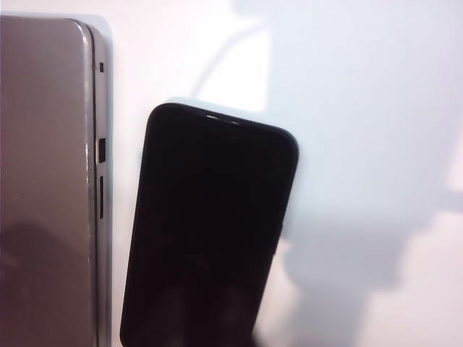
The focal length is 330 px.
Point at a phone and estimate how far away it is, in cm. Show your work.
Position in the image: (210, 224)
Endpoints: (134, 222), (277, 242)
Size in the image = √((277 - 134)² + (242 - 222)²) = 144 px
True size ≈ 8.4 cm
Depth = focal length × true size / size in the image = 330 × 8.4 / 144 = 19.2 cm
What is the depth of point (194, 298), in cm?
19.2
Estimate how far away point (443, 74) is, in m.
0.146
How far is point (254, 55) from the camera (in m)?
0.165
